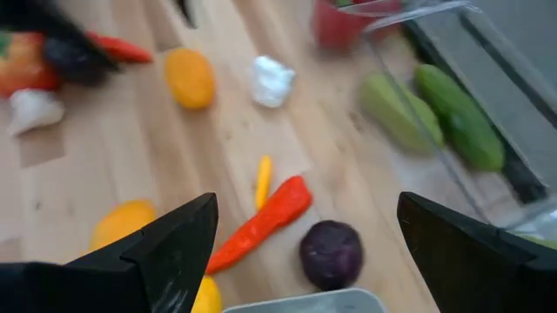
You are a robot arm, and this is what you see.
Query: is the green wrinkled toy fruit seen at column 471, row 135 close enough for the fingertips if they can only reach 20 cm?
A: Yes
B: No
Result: B: No
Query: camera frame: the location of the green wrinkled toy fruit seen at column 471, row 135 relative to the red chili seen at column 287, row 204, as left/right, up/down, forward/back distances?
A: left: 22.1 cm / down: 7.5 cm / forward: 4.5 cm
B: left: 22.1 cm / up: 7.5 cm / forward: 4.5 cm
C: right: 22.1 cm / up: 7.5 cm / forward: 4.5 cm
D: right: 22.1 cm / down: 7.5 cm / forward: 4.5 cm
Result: C: right: 22.1 cm / up: 7.5 cm / forward: 4.5 cm
